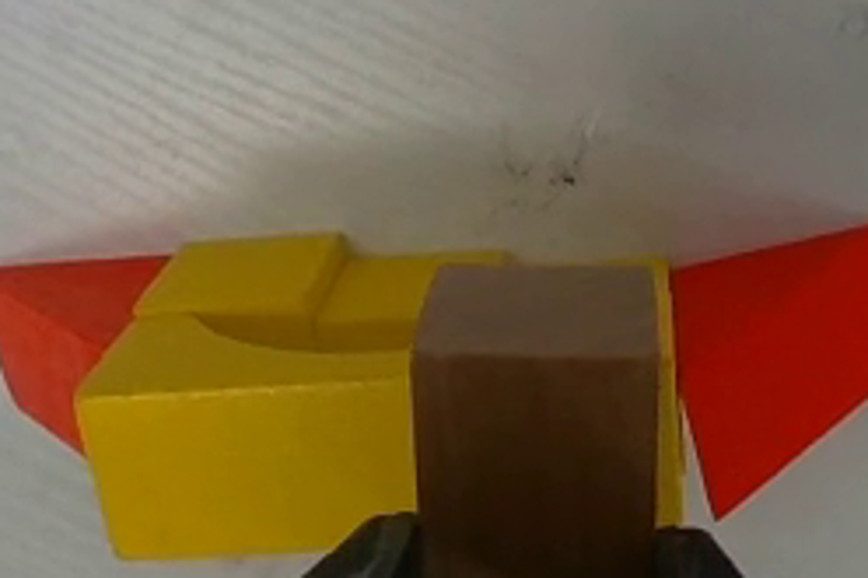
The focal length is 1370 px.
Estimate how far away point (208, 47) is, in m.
0.196
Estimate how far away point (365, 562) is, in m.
0.129
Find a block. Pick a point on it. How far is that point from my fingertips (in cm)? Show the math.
Where the fingertips would meet: at (540, 550), depth ≈ 14.9 cm
Block: at (530, 355), depth ≈ 13.5 cm
Ahead = object depth − fingertip depth = 13.5 − 14.9 = -1.4 cm
Right of the fingertips ≈ 0.0 cm
Down from the fingertips ≈ -2.1 cm
Straight-line distance = √(ahead² + right² + down²) = √((-1.4)² + 0.0² + (-2.1)²) = 2.5 cm
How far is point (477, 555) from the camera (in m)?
0.145
